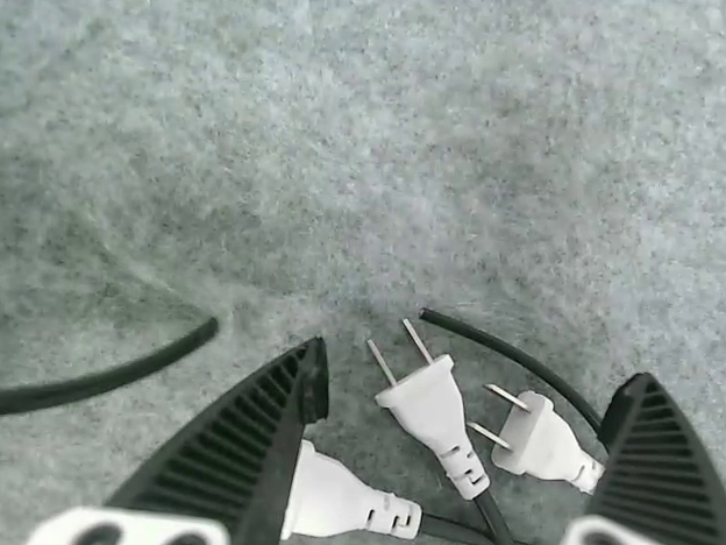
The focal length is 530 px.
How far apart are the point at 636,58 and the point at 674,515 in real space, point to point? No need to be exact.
~17 cm
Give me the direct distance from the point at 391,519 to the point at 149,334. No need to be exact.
~8 cm
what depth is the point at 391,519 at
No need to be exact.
~15 cm
